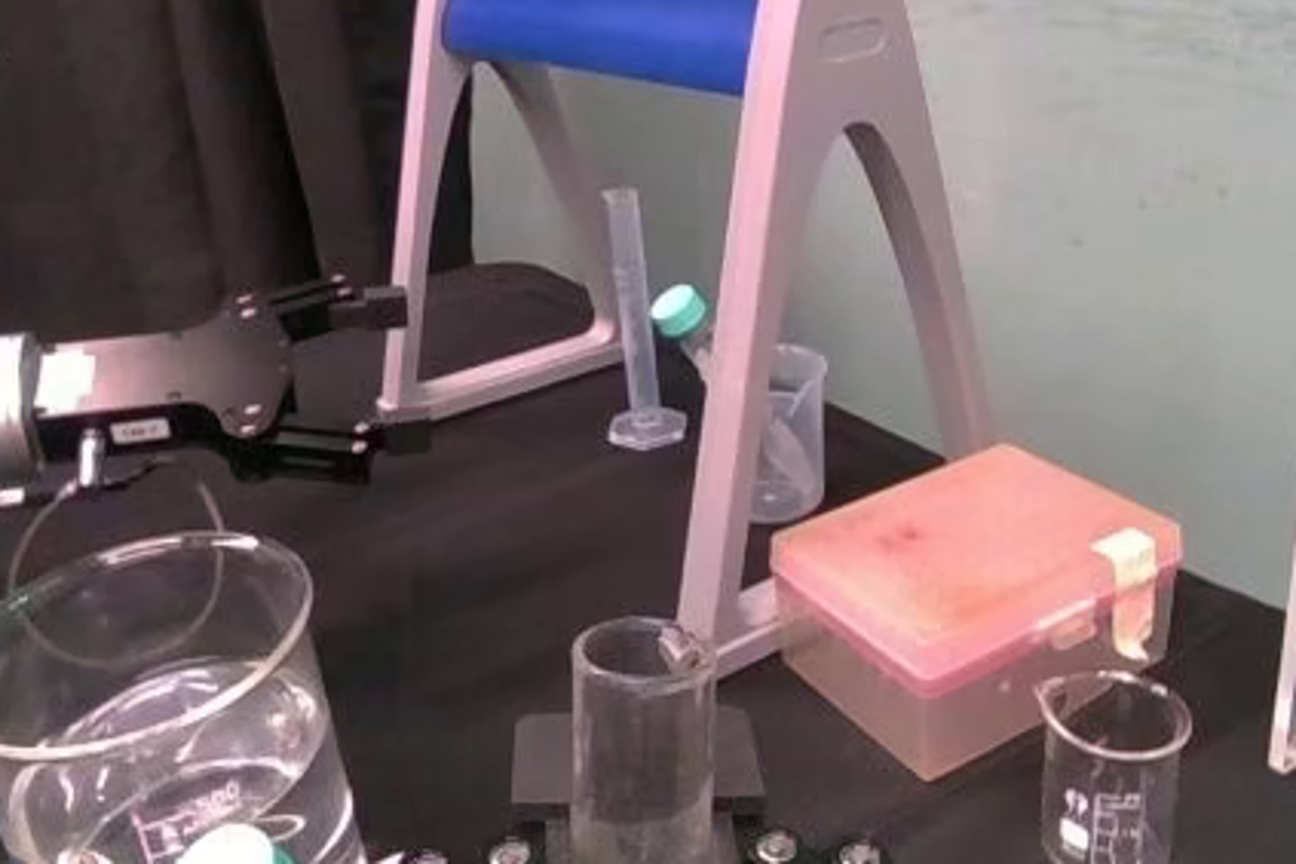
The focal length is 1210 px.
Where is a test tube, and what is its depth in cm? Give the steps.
Position in the image: (641, 813)
Endpoints: (574, 806), (709, 808)
Size in the image = √((709 − 574)² + (808 − 806)²) = 135 px
Physical size ≈ 1.6 cm
Depth = focal length × physical size / size in the image = 1210 × 1.6 / 135 = 14.3 cm
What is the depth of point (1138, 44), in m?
0.725
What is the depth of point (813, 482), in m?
0.548
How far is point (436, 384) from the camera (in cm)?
69.3
